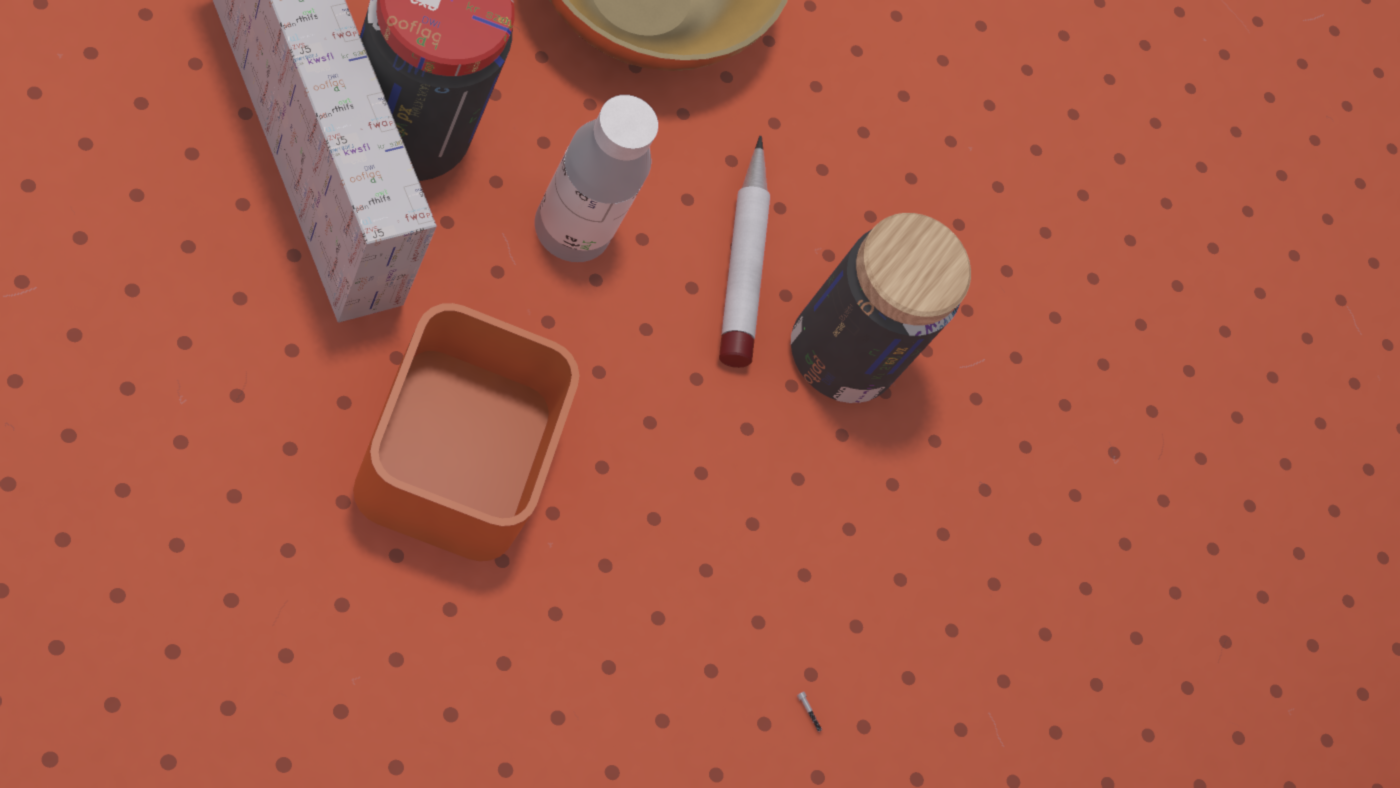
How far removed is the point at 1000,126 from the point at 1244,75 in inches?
6.96

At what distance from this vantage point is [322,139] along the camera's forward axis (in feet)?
3.869

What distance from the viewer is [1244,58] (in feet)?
4.868

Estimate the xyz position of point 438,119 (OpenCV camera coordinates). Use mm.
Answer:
(-133, -140, 1220)

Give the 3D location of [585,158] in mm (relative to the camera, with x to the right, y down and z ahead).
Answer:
(-58, -119, 1215)

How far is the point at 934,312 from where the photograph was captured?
3.970 feet

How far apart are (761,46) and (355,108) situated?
29.3cm

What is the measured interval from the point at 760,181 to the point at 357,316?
0.241 metres

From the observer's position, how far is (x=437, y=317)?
3.959ft

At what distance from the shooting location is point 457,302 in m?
1.267

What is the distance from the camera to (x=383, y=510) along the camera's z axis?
3.902 ft

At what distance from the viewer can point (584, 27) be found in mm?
1294

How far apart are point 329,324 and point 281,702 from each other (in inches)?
7.99

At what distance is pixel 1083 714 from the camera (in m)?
1.279

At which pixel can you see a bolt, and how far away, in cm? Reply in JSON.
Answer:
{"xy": [809, 710], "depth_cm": 123.1}

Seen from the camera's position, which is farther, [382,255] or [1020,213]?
[1020,213]

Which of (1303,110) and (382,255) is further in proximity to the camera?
(1303,110)

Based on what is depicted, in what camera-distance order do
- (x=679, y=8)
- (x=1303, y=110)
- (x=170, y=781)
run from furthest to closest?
(x=1303, y=110) → (x=679, y=8) → (x=170, y=781)

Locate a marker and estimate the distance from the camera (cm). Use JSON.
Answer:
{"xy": [746, 265], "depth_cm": 130.5}
